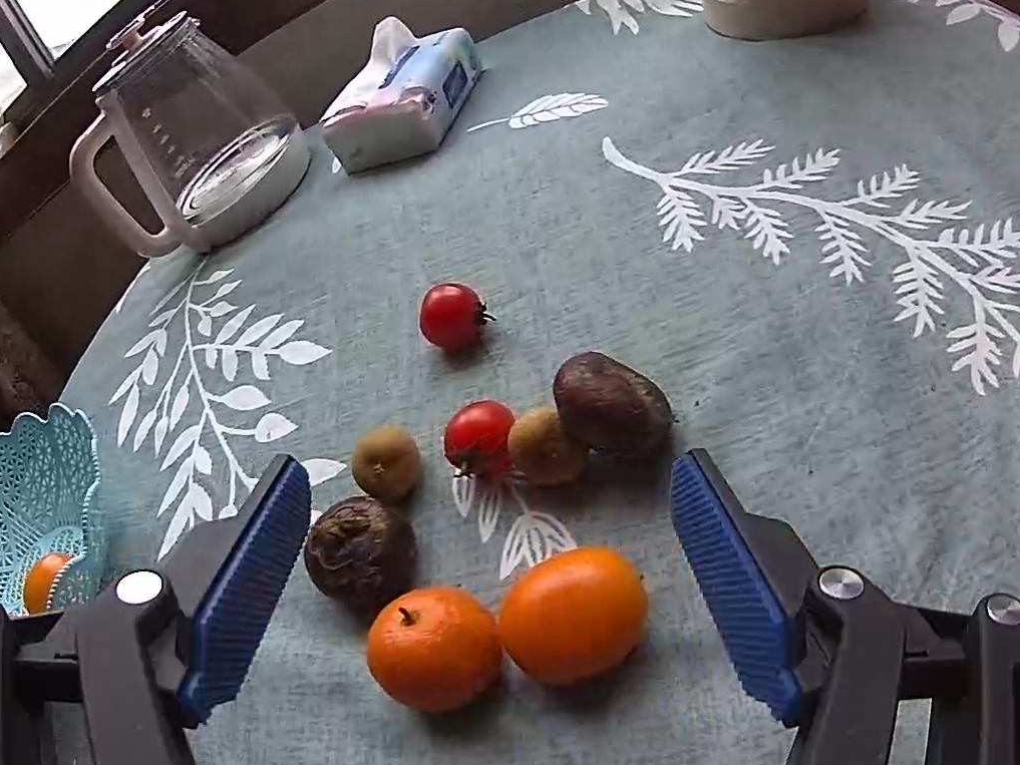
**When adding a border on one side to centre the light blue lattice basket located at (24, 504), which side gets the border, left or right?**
left

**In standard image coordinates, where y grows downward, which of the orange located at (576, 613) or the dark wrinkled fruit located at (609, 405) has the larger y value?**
the orange

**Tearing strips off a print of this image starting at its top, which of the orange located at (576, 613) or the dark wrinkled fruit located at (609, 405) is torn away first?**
the dark wrinkled fruit

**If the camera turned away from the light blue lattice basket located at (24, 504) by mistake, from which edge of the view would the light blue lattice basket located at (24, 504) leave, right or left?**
left

